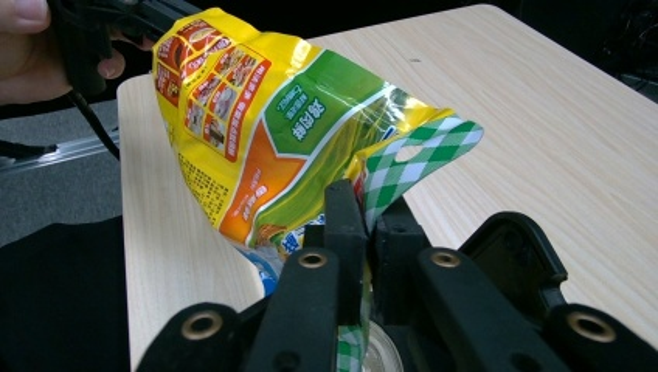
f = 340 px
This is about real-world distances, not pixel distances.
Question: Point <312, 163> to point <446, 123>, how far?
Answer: 4.7 centimetres

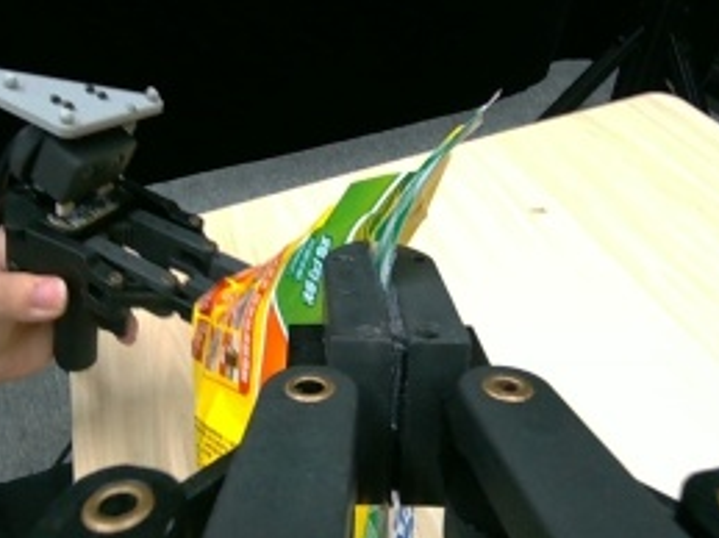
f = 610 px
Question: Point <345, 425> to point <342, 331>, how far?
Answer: 1.9 centimetres

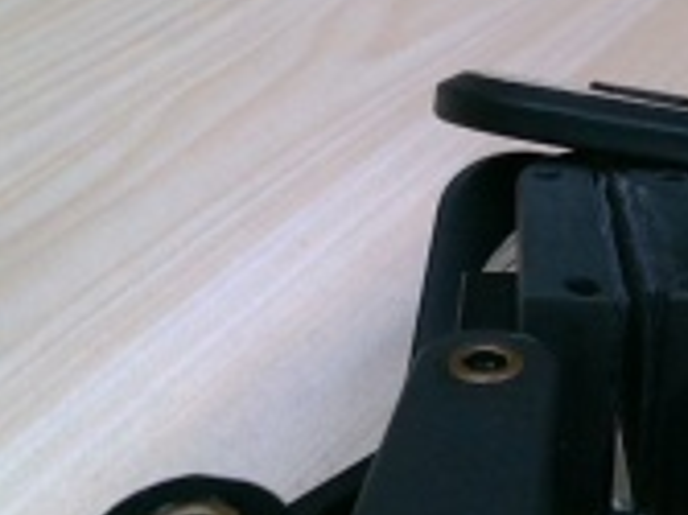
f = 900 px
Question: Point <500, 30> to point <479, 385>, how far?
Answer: 25.9 centimetres

